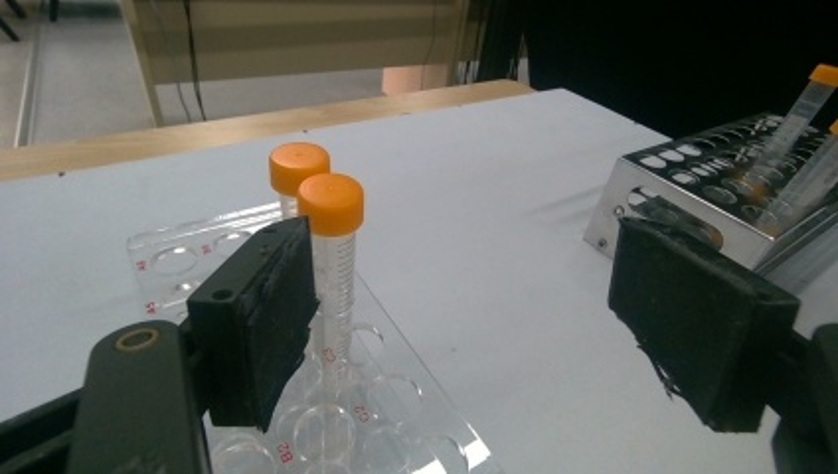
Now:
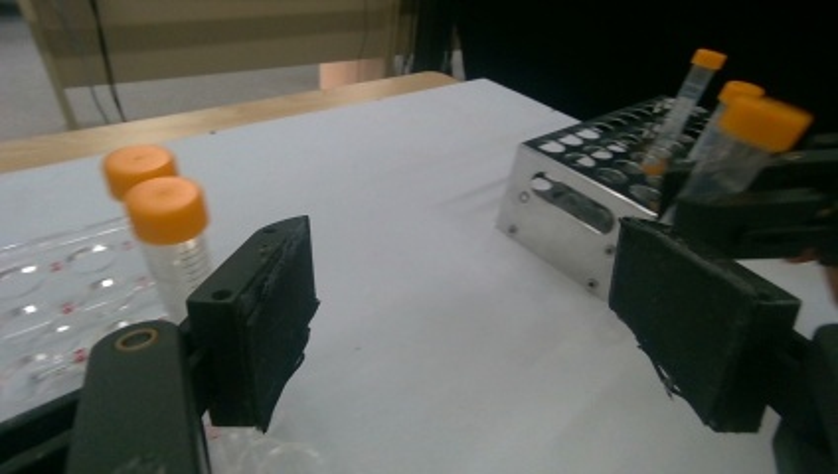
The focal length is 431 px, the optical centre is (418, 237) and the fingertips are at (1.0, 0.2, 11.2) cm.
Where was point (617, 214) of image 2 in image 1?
[725, 232]
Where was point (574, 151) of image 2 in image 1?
[676, 166]
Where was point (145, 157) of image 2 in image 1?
[304, 153]
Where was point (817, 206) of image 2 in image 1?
out of view
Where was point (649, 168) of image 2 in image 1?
[759, 189]
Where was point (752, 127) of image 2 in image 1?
out of view
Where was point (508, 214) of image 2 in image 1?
[599, 227]
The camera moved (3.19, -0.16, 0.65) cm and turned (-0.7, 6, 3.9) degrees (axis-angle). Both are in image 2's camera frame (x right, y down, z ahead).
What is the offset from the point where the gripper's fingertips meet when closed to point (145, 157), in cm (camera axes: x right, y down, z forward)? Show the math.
In image 1: (304, 153)
Lens distortion: small
Without the rotation = (304, 153) rotated by (0.7, -6, -3.9) degrees = (248, 154)
Shift in x = 248 − 145 = 103 px
Pixels from centre = 248 − 418 = -170 px
Depth = (focal length × move right − pixels from centre × move ahead) ÷ shift = (431 × 3.19 − (-170) × 0.65) ÷ 103 = (1374.89 − (-110.5)) ÷ 103 = 1485.39 ÷ 103 = 14.4 cm
Right of the camera = (x − centre x) × depth ÷ focal length = (145 − 418) × 14.4 ÷ 431 = -9.1 cm
Down from the camera = (y − centre y) × depth ÷ focal length = (157 − 237) × 14.4 ÷ 431 = -2.7 cm
From the fingertips = (right, down, depth) − fingertips = (-9.1, -2.7, 14.4) − (1.0, 0.2, 11.2) = (-10.1, -2.9, 3.2) cm
Between the fingers? no
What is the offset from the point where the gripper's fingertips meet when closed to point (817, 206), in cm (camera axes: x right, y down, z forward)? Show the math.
In image 1: out of view, so can't triangulate
Estimated depth ≈ 13.3 cm
Right of the camera ≈ 12.5 cm
Down from the camera ≈ -1.0 cm
From the fingertips = (right, down, depth) − fingertips = (12.5, -1.0, 13.3) − (1.0, 0.2, 11.2) = (11.5, -1.2, 2.1) cm
Between the fingers? no
